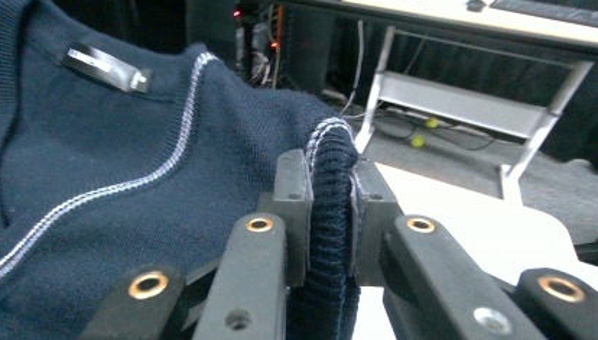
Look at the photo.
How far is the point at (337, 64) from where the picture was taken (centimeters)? Looks like 169.6 centimeters.
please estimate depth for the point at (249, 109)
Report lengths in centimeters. That's 15.4 centimeters.
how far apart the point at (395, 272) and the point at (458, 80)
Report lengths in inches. Best guess: 67.4 inches.
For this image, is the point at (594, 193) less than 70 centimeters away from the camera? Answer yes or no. no
